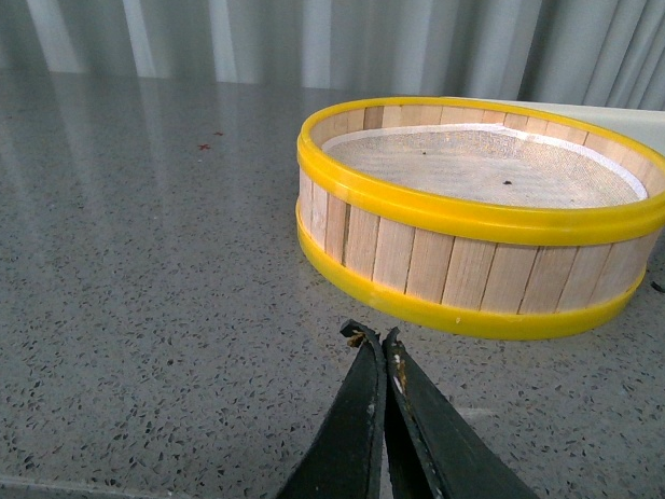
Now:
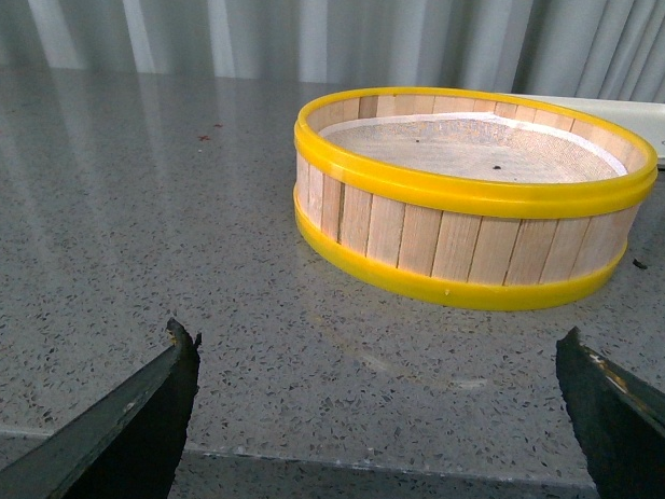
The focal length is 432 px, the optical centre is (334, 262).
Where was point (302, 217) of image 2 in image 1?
[304, 235]
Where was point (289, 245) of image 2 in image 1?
[291, 264]
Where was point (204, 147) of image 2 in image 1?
[204, 156]
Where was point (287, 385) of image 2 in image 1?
[288, 425]
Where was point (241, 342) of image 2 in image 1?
[240, 375]
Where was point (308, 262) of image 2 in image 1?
[311, 284]
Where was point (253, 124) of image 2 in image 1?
[255, 132]
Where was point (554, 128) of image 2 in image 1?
[567, 141]
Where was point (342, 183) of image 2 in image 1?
[347, 204]
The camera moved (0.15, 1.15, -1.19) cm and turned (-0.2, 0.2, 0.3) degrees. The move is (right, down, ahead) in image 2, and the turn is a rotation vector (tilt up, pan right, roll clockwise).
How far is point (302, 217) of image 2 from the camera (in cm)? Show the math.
In image 1: (304, 235)
Lens distortion: small
Without the rotation = (304, 235) rotated by (0.2, -0.2, -0.3) degrees = (302, 234)
Shift in y = 234 - 217 = 17 px
Pixels from centre = 234 - 262 = -28 px
Depth = (focal length · move down - pixels from centre · move ahead) / shift = (432 · 1.15 - (-28) · (-1.19)) / 17 = (496.8 - 33.32) / 17 = 463.48 / 17 = 27.3 cm
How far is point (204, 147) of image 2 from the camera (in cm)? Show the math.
In image 1: (204, 156)
Lens distortion: small
Without the rotation = (204, 156) rotated by (0.2, -0.2, -0.3) degrees = (202, 155)
Shift in y = 155 - 147 = 8 px, too small to triangulate
Estimated depth ≈ 42.0 cm
